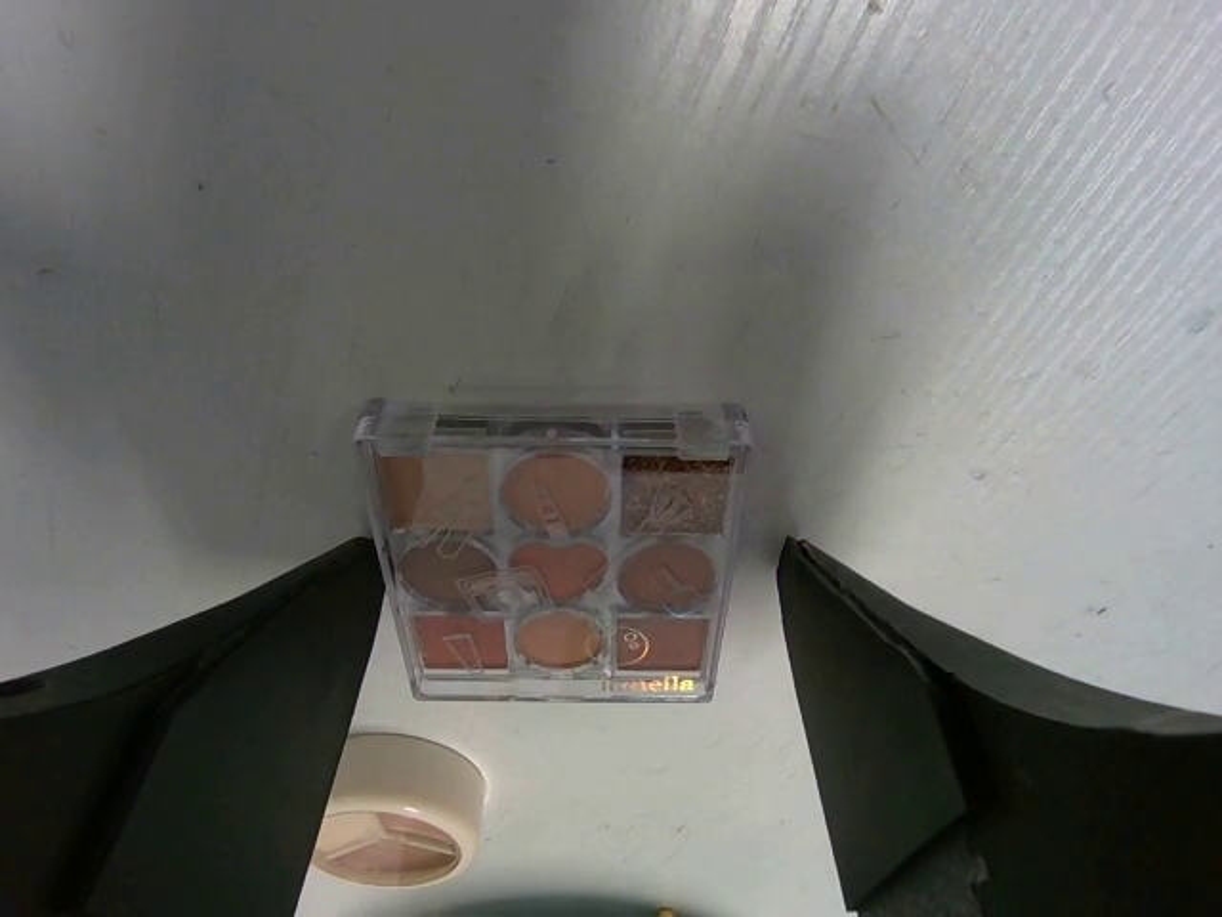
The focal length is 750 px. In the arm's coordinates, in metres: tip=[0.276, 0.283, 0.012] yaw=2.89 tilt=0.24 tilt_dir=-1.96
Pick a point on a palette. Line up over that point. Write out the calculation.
Palette: pixel (558, 539)
Spot straight below the gripper: (580, 553)
Error right in the picture ≈ -0.004 m
Error up in the picture ≈ 0.007 m
Picture right, in the arm's axes = (cos(yaw), sin(yaw)) = (cos(2.89), sin(2.89)) = (-0.969, 0.249)
Picture up, in the arm's axes = (-sin(yaw), cos(yaw)) = (-0.249, -0.969)
Move = error right × picture right + error up × picture up = -0.004 × (-0.969, 0.249) + 0.007 × (-0.249, -0.969) = (0.002, -0.008) m
Goal = tip + move = (0.276, 0.283) + (0.002, -0.008) = (0.278, 0.275) m
Length of the move = √(0.002² + (-0.008)²) = 0.008 m
Lined up before the move (within 0.02 m)? 0.008 < 0.02, so yes
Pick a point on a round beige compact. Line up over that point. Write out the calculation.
Round beige compact: pixel (405, 807)
Spot straight below the gripper: (580, 553)
Error right in the picture ≈ -0.043 m
Error up in the picture ≈ -0.070 m
Picture right, in the arm's axes = (cos(yaw), sin(yaw)) = (cos(2.89), sin(2.89)) = (-0.969, 0.249)
Picture up, in the arm's axes = (-sin(yaw), cos(yaw)) = (-0.249, -0.969)
Move = error right × picture right + error up × picture up = -0.043 × (-0.969, 0.249) + (-0.070) × (-0.249, -0.969) = (0.059, 0.057) m
Goal = tip + move = (0.276, 0.283) + (0.059, 0.057) = (0.335, 0.340) m
Length of the move = √(0.059² + 0.057²) = 0.082 m
Lined up before the move (within 0.02 m)? 0.082 ≥ 0.02, so no
